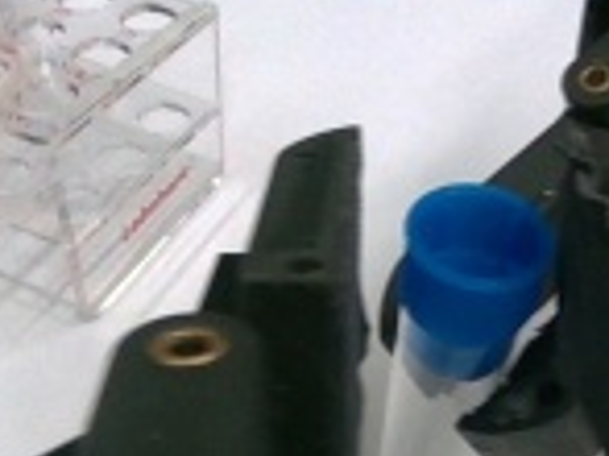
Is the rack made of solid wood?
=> No, the rack is see-through and looks like clear plastic.
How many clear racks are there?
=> There is one clear rack.
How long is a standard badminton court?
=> A standard badminton court is 13.4 metres long.
Which lies at a shorter distance from the camera: the surface at (213, 441) or the blue cap located at (474, 271)?
=> The surface at (213, 441).
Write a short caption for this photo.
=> A black robotic gripper is positioned around a blue-topped tube, with a transparent rack nearby on a white surface.
